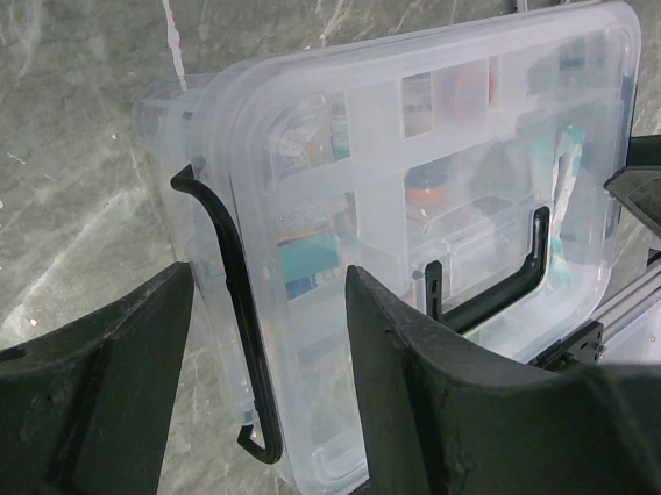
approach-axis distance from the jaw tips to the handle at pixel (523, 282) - 1.2 inches
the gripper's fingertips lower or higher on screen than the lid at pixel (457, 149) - lower
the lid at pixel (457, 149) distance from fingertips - 3.0 inches
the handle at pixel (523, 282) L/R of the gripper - right
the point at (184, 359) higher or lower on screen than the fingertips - lower
